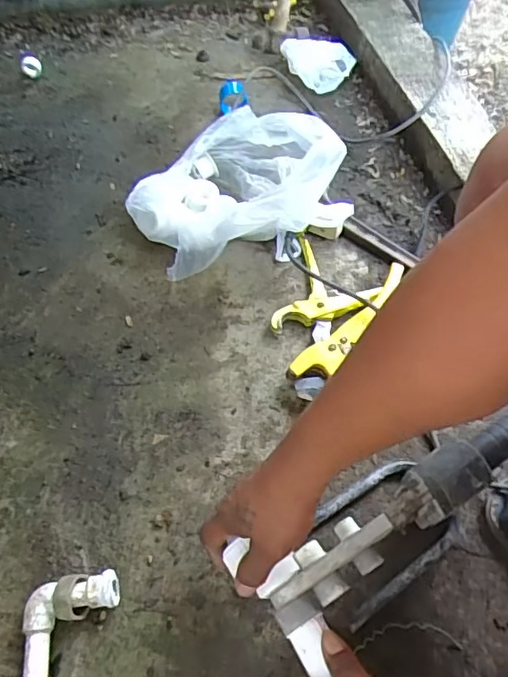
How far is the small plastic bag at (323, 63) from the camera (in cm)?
99.3
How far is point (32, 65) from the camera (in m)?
0.951
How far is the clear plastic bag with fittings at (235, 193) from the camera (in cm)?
74.7
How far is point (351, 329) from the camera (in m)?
0.680
